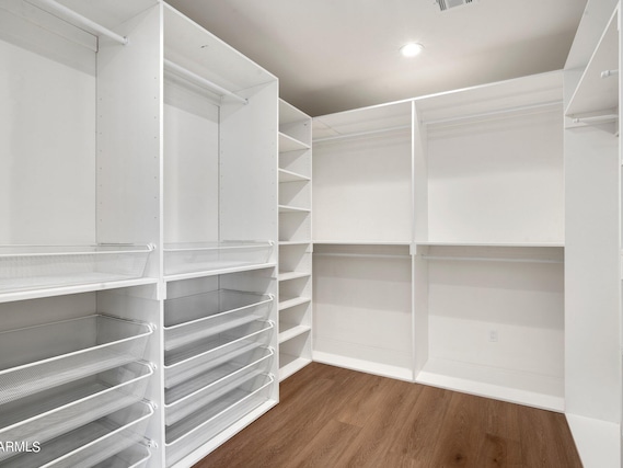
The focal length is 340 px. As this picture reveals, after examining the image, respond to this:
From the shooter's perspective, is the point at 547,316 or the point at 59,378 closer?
the point at 59,378

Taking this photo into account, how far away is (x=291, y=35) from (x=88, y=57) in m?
1.26

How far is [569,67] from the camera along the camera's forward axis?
7.34 feet

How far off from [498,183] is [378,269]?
1.33m

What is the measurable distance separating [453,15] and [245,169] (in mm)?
1668

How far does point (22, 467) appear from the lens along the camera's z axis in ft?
4.73

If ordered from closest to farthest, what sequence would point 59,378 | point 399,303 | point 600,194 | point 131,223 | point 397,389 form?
1. point 59,378
2. point 131,223
3. point 600,194
4. point 397,389
5. point 399,303

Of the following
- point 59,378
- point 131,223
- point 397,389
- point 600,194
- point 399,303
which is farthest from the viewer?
point 399,303

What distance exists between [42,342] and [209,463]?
104cm

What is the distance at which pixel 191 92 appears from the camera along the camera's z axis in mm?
2382

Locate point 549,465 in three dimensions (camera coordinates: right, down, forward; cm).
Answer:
(126, 123, 183)

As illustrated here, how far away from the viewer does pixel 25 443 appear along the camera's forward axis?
1.26 metres

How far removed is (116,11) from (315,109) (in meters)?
2.31

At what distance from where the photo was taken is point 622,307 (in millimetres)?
1318

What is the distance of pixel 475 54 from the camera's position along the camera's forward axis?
2.60 m

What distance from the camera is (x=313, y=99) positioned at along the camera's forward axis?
11.5 feet

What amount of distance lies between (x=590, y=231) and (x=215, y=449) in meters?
2.65

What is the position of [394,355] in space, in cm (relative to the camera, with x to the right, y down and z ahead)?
(82, 119, 338)

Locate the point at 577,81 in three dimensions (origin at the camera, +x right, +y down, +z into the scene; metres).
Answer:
(1.73, -0.99, 2.24)

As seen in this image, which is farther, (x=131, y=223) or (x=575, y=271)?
(x=575, y=271)

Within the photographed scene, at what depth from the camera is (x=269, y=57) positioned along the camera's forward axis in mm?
2694

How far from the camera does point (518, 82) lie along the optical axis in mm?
2398

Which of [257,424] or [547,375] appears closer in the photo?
[257,424]
